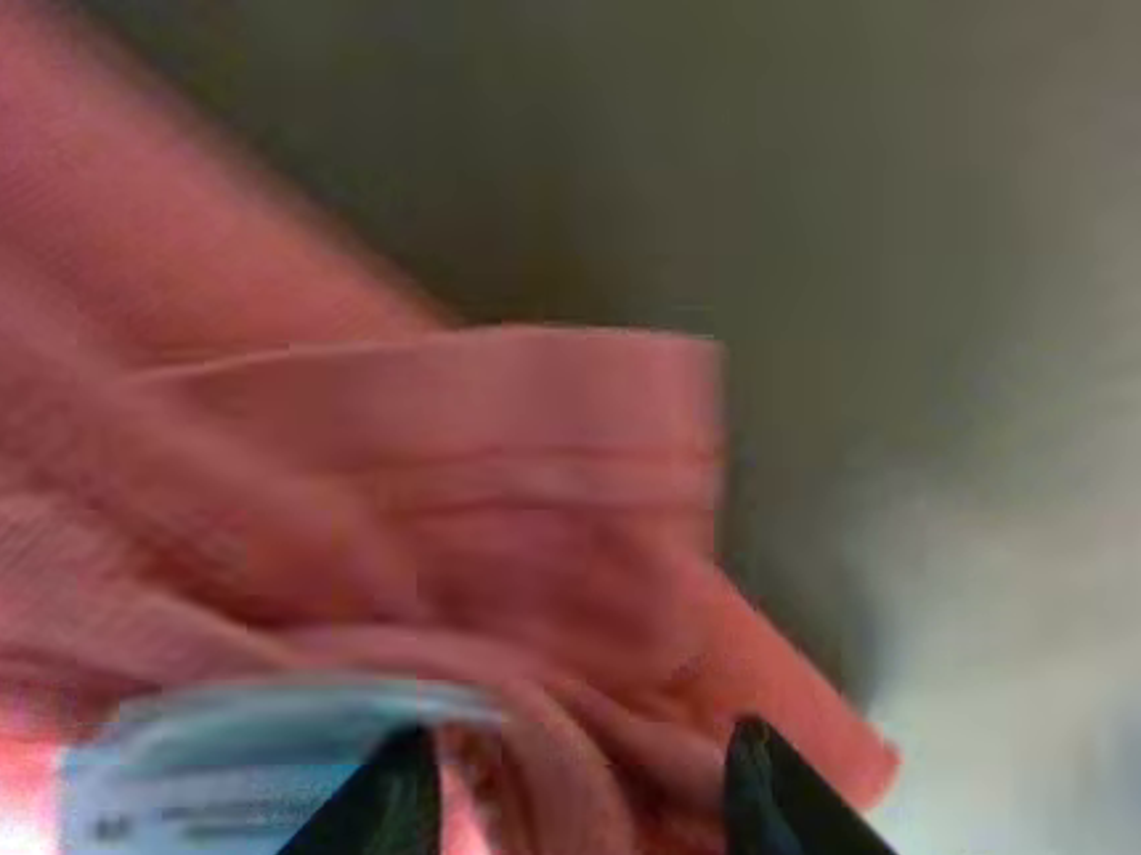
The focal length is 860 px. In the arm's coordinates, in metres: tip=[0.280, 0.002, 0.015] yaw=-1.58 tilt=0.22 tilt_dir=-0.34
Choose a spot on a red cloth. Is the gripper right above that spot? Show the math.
Red cloth: pixel (141, 466)
Where the gripper would land: (567, 708)
Error right in the picture ≈ -0.053 m
Error up in the picture ≈ 0.033 m
Picture right, in the arm's axes = (cos(yaw), sin(yaw)) = (cos(-1.58), sin(-1.58)) = (-0.009, -1.000)
Picture up, in the arm's axes = (-sin(yaw), cos(yaw)) = (1.000, -0.009)
Move = error right × picture right + error up × picture up = -0.053 × (-0.009, -1.000) + 0.033 × (1.000, -0.009) = (0.033, 0.053) m
New position = tip + move = (0.280, 0.002) + (0.033, 0.053) = (0.313, 0.055) m
Distance to move = √(0.033² + 0.053²) = 0.062 m
Lined up (within 0.02 m)? 0.062 ≥ 0.02, so no
